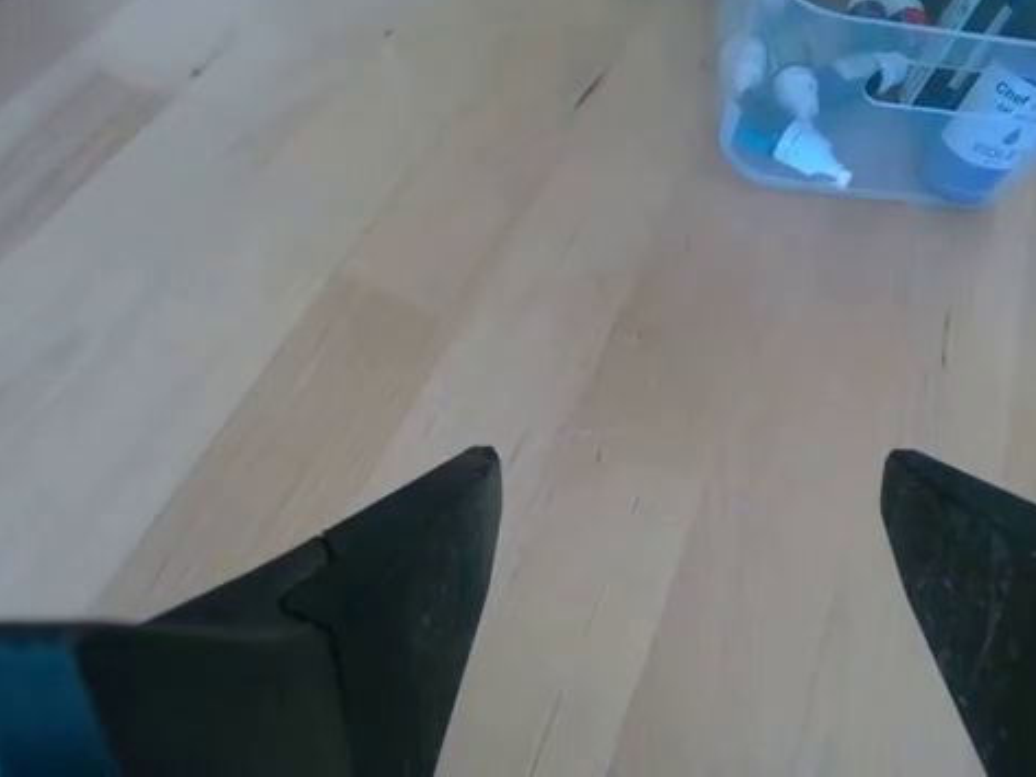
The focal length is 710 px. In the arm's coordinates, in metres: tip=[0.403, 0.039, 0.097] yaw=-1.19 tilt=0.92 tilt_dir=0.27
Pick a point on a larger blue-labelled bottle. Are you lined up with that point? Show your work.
Larger blue-labelled bottle: at (1032, 79)
Going straight down, the gripper lands at: (612, 646)
Error right in the image ≈ 0.128 m
Error up in the image ≈ 0.167 m
Image right, in the arm's axes = (cos(yaw), sin(yaw)) = (cos(-1.19), sin(-1.19)) = (0.372, -0.928)
Image up, in the arm's axes = (-sin(yaw), cos(yaw)) = (0.928, 0.372)
Move = error right × image right + error up × image up = 0.128 × (0.372, -0.928) + 0.167 × (0.928, 0.372) = (0.203, -0.057) m
Goal = tip + move = (0.403, 0.039) + (0.203, -0.057) = (0.606, -0.018) m
Distance to move = √(0.203² + (-0.057)²) = 0.211 m
Lined up (within 0.02 m)? 0.211 ≥ 0.02, so no
